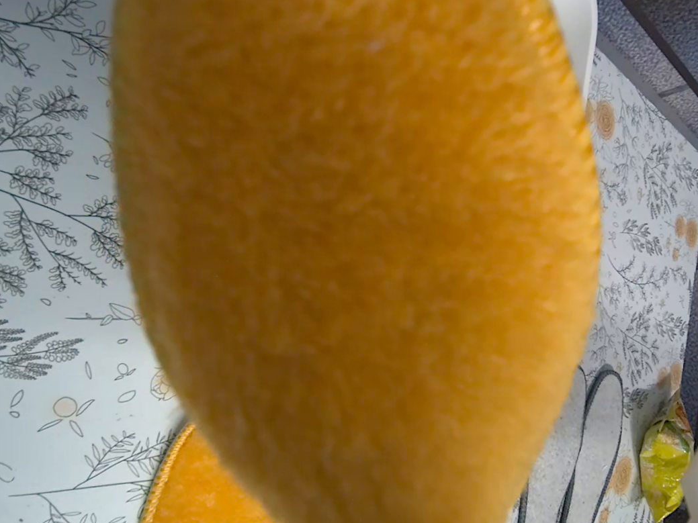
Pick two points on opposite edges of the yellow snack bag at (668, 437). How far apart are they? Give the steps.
Real size ≈ 15.4 cm
Endpoints: (653, 515), (678, 391)
Size in pixels = √((678 − 653)² + (515 − 391)²) = 126 px
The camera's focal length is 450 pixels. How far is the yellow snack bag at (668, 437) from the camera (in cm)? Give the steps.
Depth = focal length × real size / size in pixels = 450 × 15.4 / 126 = 55.0 cm
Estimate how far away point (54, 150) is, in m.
0.214
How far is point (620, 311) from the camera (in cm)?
54.4
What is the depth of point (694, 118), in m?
0.656
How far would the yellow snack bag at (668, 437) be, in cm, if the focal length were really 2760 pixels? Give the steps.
Depth = focal length × real size / size in pixels = 2760 × 15.4 / 126 = 337.3 cm
